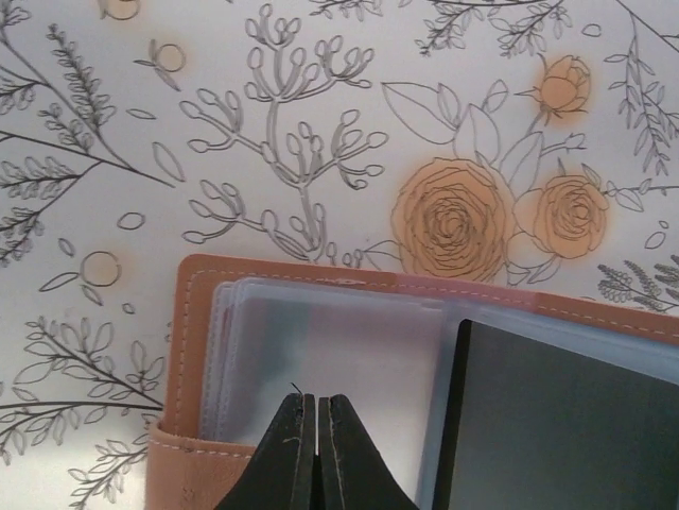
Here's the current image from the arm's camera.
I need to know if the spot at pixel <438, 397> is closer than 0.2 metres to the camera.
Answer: Yes
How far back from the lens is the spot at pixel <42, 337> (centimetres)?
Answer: 10.6 centimetres
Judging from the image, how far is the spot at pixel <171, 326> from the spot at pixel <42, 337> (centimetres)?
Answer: 3.0 centimetres
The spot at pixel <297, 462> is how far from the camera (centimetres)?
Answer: 6.6 centimetres
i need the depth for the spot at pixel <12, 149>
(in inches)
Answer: 4.0 inches
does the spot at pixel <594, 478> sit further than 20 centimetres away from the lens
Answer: No
